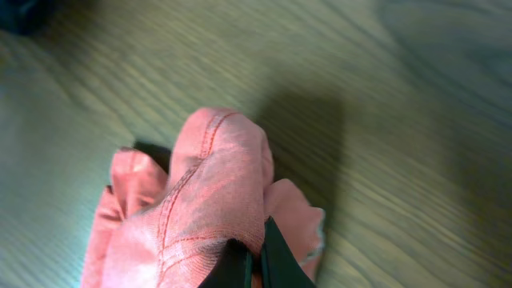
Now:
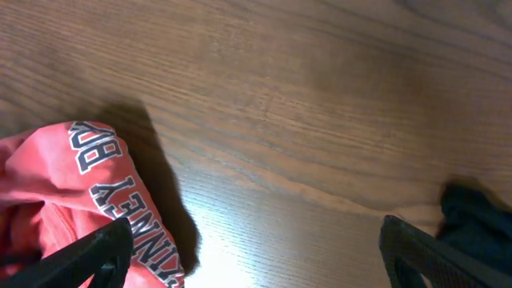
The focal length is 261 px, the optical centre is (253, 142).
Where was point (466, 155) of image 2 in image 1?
out of view
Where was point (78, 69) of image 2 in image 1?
[194, 84]
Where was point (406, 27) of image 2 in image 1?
out of view
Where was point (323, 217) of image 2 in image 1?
out of view
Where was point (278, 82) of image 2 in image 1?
[442, 178]
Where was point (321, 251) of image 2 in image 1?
out of view
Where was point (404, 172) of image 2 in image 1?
out of view
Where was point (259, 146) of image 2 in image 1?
[397, 251]
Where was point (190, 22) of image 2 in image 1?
[349, 72]
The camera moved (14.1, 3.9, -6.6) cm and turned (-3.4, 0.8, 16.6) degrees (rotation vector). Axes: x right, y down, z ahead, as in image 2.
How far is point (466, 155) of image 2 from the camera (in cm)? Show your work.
Match in image 1: out of view, so can't triangulate
Depth ~ 28.9 cm
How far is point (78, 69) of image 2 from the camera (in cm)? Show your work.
Match in image 1: (194, 84)
Lens distortion: small
Corrected for the turn = (194, 84) rotated by (3.4, -0.8, -16.6) degrees = (173, 88)
Disparity in x = 173 - 78 = 95 px
Pixels from centre = 173 - 253 = -80 px
Depth = (focal length * move right - pixels from centre * move ahead) / disparity = (261 * 14.1 - (-80) * (-6.6)) / 95 = (3680.1 - 528) / 95 = 3152.1 / 95 = 33.2 cm
